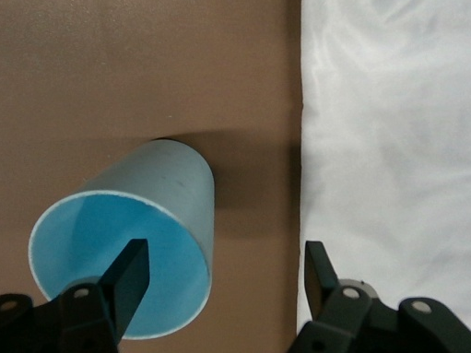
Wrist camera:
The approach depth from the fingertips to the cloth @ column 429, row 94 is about 30 millimeters.
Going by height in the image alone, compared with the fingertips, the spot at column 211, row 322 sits lower.
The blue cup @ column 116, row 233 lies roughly 70 millimeters from the fingertips.
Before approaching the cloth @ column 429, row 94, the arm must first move 106 millimeters right and 82 millimeters up.
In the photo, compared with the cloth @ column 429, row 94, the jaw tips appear lower.
